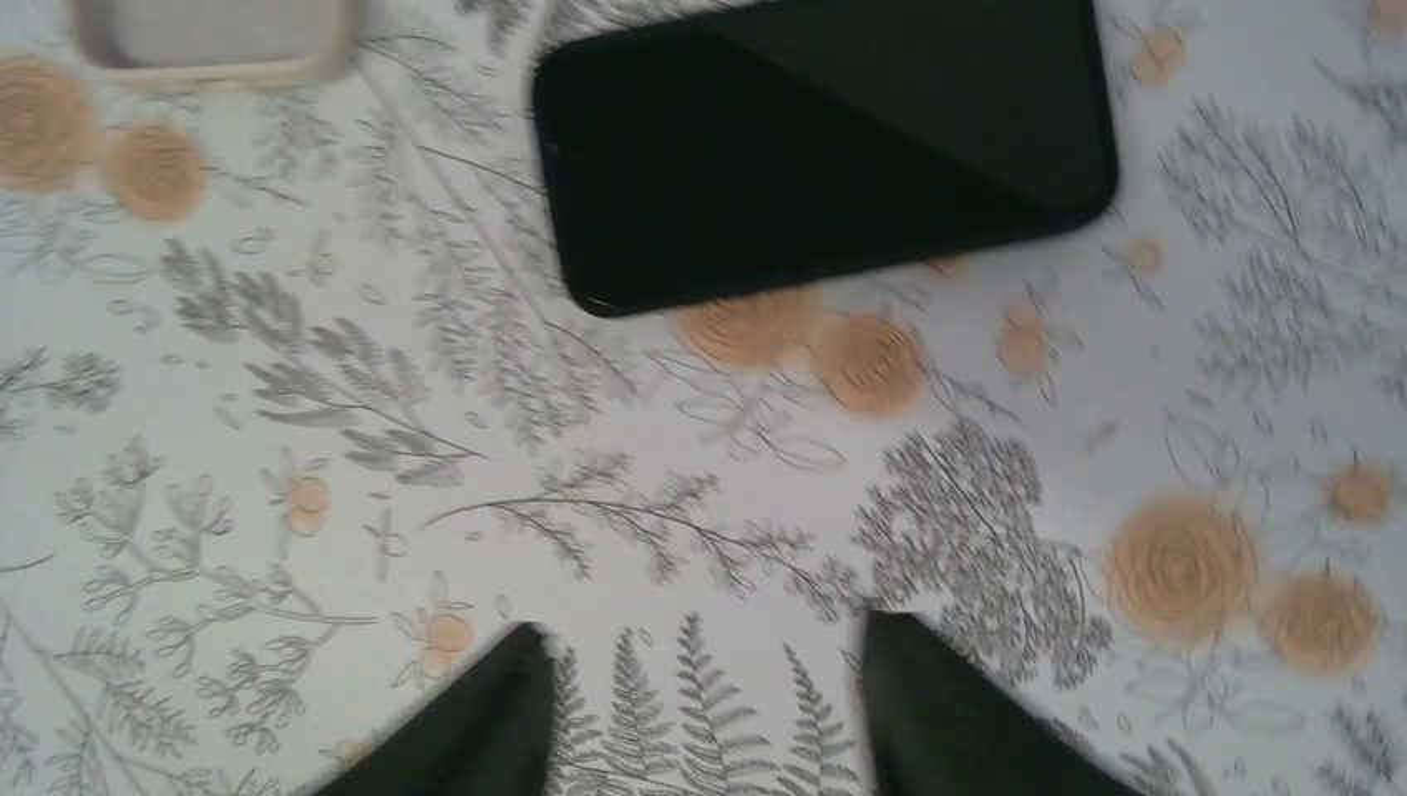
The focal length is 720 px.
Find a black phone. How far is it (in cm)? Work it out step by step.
Position in the image: (788, 141)
Edge pixels: (544, 185), (1105, 85)
Size in the image = √((1105 − 544)² + (185 − 85)²) = 570 px
True size ≈ 15.1 cm
Distance from the camera = focal length × true size ÷ size in the image = 720 × 15.1 ÷ 570 = 19.1 cm
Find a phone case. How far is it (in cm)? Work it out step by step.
Position in the image: (163, 45)
Edge pixels: (75, 45), (352, 45)
Size in the image = 352 − 75 = 277 px
True size ≈ 8.1 cm
Distance from the camera = focal length × true size ÷ size in the image = 720 × 8.1 ÷ 277 = 21.1 cm
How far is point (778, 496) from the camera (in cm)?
20.3
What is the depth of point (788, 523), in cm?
20.3
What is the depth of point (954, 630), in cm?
20.3
